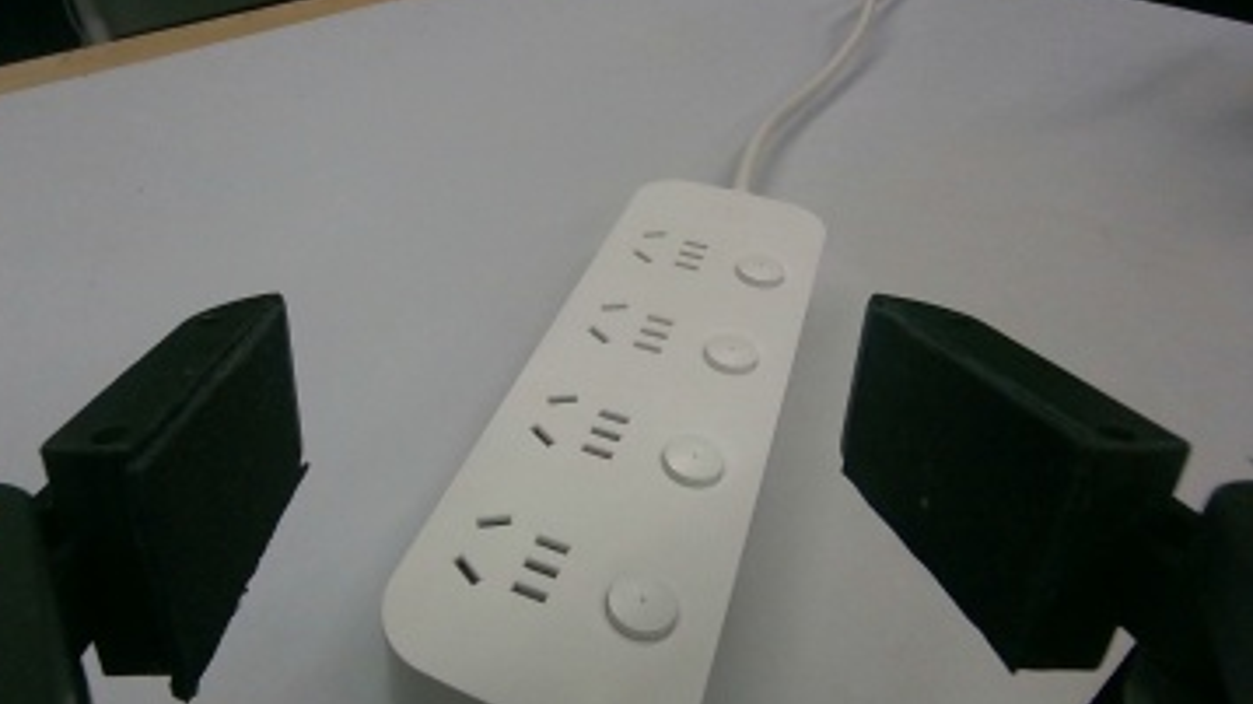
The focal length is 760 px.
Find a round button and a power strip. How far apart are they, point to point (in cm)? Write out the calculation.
Round button: at (642, 607), depth: about 15.9 cm
Power strip: at (561, 590), depth: about 16.5 cm
Difference across the image: about 1.7 cm
Depth difference = 16.5 - 15.9 = 0.6 cm
Straight-line distance = sqrt(difference across the image^2 + depth difference^2) = sqrt(1.7^2 + 0.6^2) = 1.8 cm
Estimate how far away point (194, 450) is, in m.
0.079
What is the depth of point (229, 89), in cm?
42.3
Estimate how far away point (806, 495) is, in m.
0.217
